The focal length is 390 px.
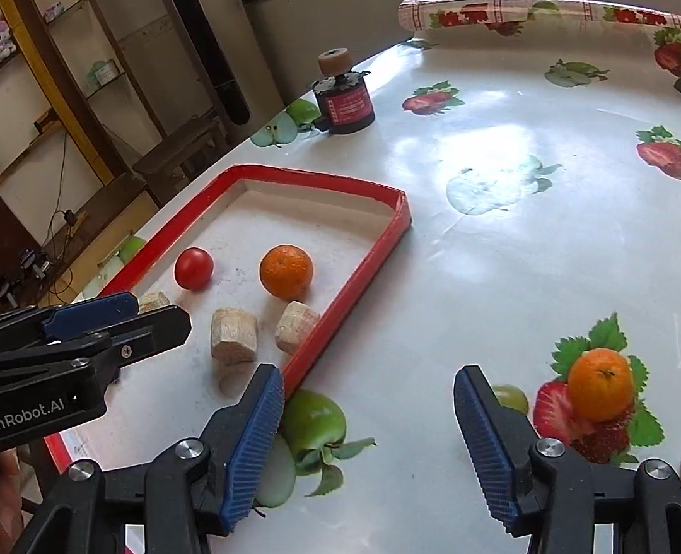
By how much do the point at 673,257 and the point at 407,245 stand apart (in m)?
0.20

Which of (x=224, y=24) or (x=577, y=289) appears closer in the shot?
(x=577, y=289)

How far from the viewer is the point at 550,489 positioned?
0.06 meters

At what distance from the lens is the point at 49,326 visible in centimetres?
16.0

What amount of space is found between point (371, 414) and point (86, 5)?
2.24m

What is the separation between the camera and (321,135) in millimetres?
431

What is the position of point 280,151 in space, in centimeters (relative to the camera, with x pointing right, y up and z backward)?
(-7.0, 14.2, -42.4)

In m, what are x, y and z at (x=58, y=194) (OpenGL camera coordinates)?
(-1.523, 0.434, -1.646)

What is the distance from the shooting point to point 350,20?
147.9cm

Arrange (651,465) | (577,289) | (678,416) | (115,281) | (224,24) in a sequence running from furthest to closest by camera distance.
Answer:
1. (224,24)
2. (115,281)
3. (577,289)
4. (678,416)
5. (651,465)

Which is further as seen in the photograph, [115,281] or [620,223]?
[115,281]

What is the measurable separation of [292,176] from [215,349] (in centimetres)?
17.0

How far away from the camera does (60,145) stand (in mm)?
1555

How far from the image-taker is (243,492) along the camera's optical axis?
0.08 meters

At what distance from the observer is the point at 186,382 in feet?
0.81

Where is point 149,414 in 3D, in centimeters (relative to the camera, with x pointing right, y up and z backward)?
(-13.5, -9.6, -23.8)

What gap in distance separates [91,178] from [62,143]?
10.62 inches

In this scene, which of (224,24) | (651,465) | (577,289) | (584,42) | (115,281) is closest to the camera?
(651,465)

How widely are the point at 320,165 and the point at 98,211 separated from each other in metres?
1.77

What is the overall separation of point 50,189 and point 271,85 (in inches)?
52.71

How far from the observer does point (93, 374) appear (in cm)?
10.1

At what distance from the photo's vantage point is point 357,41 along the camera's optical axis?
1555mm

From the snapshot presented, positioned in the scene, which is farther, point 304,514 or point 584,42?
point 584,42
